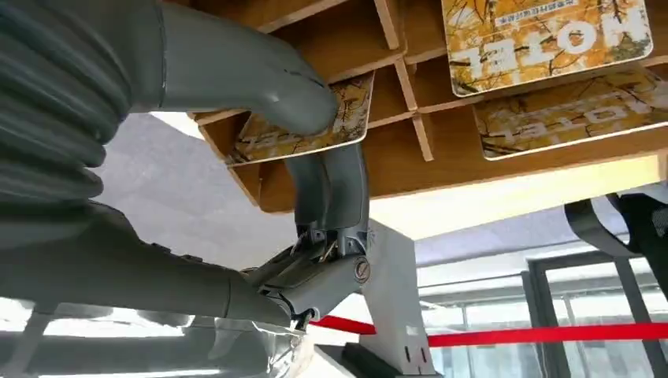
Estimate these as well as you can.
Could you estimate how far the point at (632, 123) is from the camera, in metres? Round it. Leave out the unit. 0.10
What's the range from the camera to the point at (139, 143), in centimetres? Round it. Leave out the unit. 162
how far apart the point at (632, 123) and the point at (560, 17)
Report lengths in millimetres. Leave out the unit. 39
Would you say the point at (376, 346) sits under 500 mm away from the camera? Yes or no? No.
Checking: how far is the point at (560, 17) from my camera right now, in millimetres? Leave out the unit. 106
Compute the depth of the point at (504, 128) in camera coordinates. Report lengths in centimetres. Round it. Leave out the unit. 12
